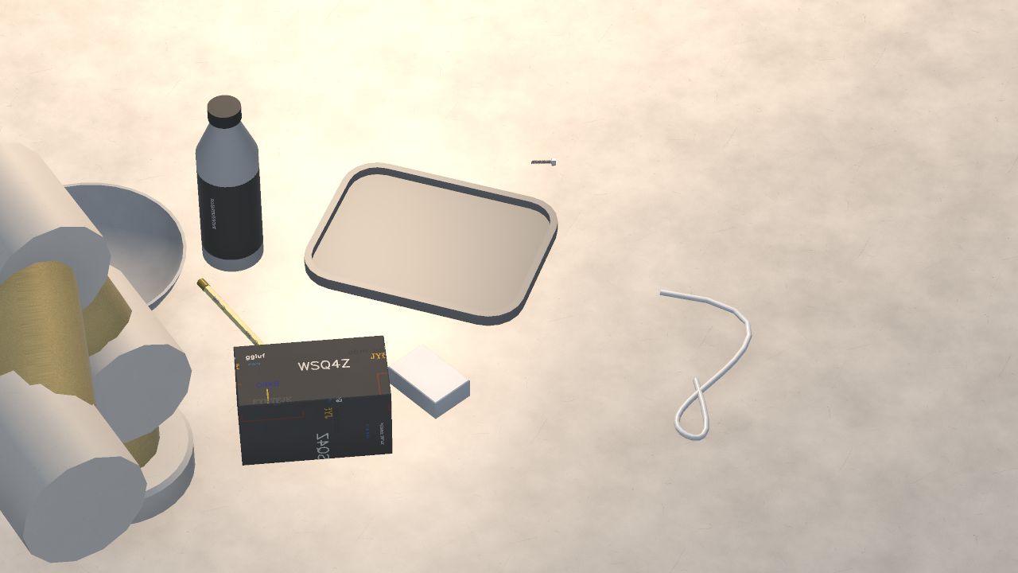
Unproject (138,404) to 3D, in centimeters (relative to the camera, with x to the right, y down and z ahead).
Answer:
(-30.6, 9.8, 309.7)

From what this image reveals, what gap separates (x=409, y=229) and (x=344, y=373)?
0.268m

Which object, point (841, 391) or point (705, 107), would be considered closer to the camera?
point (841, 391)

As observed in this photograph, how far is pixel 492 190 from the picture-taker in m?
3.458

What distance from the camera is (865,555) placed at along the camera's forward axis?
10.364 feet

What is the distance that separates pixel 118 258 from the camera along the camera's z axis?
11.152 ft

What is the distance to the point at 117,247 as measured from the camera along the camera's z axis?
3.402 m

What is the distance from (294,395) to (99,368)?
0.205m

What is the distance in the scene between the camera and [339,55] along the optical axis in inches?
142.11

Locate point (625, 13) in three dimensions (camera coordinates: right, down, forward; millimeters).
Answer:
(114, -267, 3657)

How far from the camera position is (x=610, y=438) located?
3253 millimetres

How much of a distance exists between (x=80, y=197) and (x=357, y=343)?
0.337 m

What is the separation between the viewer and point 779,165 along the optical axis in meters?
3.503

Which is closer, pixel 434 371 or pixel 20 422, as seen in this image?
pixel 20 422

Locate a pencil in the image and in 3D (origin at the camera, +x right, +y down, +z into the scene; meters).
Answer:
(229, 312), at (-0.250, 0.023, 3.349)

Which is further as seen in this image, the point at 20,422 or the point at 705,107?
the point at 705,107

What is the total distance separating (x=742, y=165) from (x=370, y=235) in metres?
0.360

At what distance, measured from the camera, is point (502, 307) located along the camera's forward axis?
11.030 feet
